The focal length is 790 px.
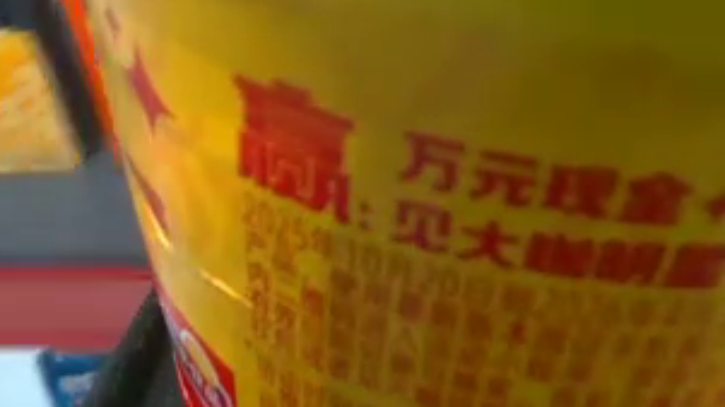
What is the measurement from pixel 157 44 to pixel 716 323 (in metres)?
0.042

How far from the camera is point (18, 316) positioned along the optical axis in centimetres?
36.0

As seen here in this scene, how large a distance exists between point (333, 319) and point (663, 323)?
0.92 inches

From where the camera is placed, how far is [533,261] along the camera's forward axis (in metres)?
0.051

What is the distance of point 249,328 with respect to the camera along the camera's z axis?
6.4 centimetres

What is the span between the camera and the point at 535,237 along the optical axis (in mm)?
50

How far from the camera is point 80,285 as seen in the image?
352 mm

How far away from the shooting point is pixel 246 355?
66mm

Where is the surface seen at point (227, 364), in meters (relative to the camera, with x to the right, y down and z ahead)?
(-0.012, 0.014, 0.069)

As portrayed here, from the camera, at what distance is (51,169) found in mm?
398

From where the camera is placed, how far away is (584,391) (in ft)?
0.188

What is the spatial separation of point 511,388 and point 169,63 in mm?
34

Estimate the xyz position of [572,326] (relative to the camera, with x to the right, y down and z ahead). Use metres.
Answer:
(0.014, 0.008, 0.054)

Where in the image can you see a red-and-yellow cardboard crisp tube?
[557, 287]
